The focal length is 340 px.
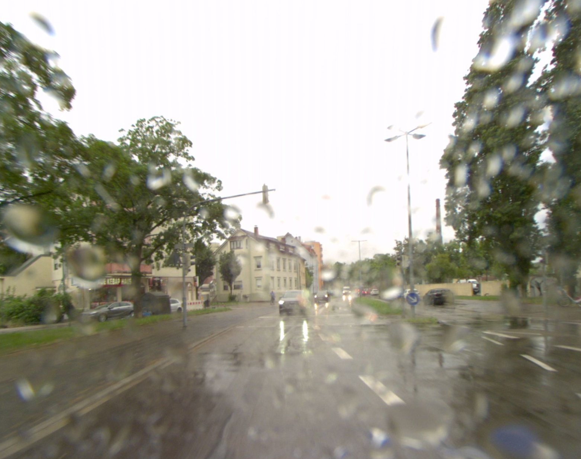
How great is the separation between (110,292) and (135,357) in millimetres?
27134

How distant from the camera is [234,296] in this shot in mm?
51811

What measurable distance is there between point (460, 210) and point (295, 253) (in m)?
40.6

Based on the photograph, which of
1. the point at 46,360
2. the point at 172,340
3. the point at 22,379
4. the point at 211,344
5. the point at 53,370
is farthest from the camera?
the point at 172,340

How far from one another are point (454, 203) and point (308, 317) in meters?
17.3

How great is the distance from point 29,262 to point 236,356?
118ft

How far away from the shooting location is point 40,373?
641 cm

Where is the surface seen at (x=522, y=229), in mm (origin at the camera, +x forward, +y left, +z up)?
(25893, -16881, -223)

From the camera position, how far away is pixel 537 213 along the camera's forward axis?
29.8 metres

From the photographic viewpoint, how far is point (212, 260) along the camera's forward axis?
56.9 m

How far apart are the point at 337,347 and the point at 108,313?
19.9 meters

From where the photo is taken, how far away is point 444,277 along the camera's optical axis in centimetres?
5253

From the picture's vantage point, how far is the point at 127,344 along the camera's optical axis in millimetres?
10068

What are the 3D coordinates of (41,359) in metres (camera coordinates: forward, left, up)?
(7.68, 6.21, -3.21)

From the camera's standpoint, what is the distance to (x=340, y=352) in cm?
865

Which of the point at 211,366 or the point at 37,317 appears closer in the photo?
the point at 211,366

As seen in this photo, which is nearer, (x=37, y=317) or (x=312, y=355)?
(x=312, y=355)

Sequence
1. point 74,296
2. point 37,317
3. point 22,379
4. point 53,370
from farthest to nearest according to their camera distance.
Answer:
1. point 74,296
2. point 37,317
3. point 53,370
4. point 22,379

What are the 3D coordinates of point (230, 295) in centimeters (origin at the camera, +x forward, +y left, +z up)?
(5207, 955, -1050)

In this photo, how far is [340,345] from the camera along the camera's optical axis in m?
9.71

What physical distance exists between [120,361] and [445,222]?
94.6 ft

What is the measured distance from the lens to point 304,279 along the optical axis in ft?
250

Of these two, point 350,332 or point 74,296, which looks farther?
point 74,296
